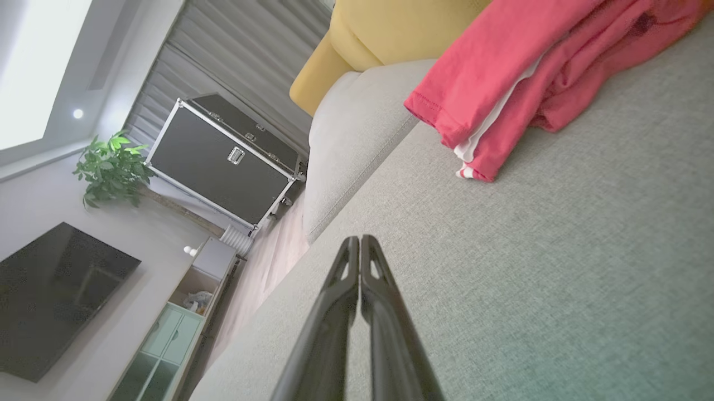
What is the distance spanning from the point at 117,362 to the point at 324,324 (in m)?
2.72

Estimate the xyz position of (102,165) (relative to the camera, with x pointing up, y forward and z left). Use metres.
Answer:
(0.554, 2.573, 2.460)

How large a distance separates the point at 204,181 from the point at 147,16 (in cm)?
192.9

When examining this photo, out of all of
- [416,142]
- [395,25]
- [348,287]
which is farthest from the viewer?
[395,25]

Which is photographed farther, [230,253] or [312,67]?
[230,253]

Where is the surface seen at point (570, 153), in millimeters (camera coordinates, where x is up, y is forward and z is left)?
(43, 166, -131)

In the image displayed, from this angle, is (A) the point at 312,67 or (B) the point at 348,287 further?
(A) the point at 312,67

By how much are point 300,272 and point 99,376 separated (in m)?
2.37

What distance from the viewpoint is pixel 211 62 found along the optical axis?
119.90 inches

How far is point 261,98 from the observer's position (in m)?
3.27

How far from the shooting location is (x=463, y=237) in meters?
0.20

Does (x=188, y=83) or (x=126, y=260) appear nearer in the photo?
(x=126, y=260)

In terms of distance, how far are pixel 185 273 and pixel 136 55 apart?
246.5cm

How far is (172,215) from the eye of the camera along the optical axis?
10.660ft

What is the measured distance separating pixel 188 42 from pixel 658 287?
3.98 metres

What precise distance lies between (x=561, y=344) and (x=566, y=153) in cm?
11.5

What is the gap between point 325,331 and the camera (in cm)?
6.5

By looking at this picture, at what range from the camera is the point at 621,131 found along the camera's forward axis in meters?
0.15

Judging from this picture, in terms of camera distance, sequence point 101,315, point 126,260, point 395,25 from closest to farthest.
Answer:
point 395,25 < point 101,315 < point 126,260

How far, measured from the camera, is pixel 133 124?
3.24 metres

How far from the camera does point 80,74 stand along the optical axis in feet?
8.21

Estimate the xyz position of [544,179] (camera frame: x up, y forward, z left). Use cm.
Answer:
(2.7, 17.1, -11.7)

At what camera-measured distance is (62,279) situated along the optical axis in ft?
6.37
